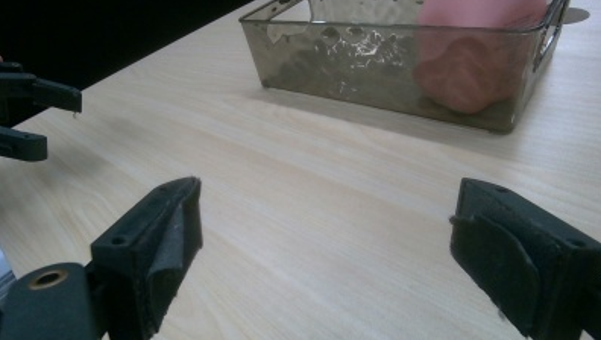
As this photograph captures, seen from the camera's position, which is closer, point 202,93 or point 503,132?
point 503,132

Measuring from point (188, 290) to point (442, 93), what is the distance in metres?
0.22

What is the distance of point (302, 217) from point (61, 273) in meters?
0.17

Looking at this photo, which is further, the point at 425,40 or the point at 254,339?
the point at 425,40

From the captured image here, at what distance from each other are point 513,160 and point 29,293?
0.832 ft

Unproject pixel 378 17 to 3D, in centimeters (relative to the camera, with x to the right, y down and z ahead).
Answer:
(9.5, -18.5, 40.1)

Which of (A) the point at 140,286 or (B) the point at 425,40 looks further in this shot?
(B) the point at 425,40

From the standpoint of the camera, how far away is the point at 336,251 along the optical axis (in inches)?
7.81

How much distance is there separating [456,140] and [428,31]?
8.2 cm

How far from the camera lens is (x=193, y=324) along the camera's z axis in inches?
7.20

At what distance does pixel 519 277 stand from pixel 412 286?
10.7 cm

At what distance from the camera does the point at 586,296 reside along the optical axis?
6.5cm

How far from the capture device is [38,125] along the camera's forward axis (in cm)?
44.5

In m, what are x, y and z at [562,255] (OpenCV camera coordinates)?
(0.051, 0.017, 0.064)

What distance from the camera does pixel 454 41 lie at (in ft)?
0.71

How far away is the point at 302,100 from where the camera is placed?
34.0 centimetres

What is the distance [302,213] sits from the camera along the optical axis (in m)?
0.23

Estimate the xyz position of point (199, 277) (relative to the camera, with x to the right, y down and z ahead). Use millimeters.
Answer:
(-63, 67, 206)

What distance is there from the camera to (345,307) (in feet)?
0.56

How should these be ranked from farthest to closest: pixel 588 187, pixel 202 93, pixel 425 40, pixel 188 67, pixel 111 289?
pixel 188 67 > pixel 202 93 > pixel 425 40 > pixel 588 187 > pixel 111 289

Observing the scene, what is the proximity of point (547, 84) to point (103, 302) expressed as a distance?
1.108 feet

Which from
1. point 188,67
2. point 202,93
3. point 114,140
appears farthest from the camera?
point 188,67

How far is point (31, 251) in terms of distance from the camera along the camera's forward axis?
25.7cm
